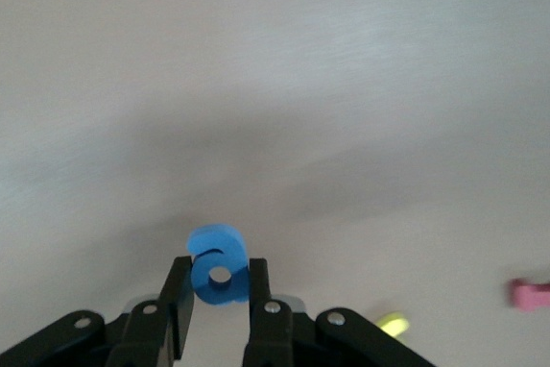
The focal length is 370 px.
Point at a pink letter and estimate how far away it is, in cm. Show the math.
Location: (531, 294)
Endpoints: (529, 283), (529, 310)
Size in the image = 310 - 283 = 27 px
Physical size ≈ 1.6 cm
Distance = focal length × physical size / size in the image = 370 × 1.6 / 27 = 21.9 cm
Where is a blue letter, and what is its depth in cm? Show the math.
Location: (218, 263)
Endpoints: (214, 225), (223, 304)
Size in the image = √((223 - 214)² + (304 - 225)²) = 80 px
Physical size ≈ 3.2 cm
Distance = focal length × physical size / size in the image = 370 × 3.2 / 80 = 14.8 cm
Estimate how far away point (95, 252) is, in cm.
22.5
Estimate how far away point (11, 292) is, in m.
0.23
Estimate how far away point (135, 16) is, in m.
0.20
